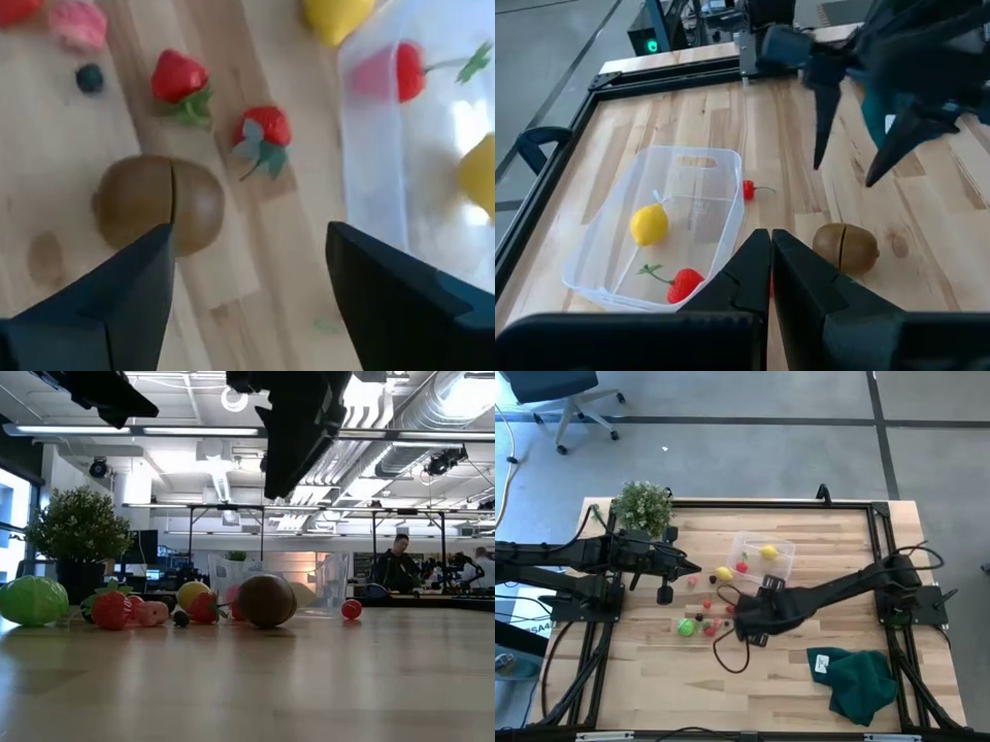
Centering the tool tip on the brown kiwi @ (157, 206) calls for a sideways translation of 3.9 centimeters to the left.
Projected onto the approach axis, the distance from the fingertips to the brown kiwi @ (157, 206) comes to 6.9 centimeters.
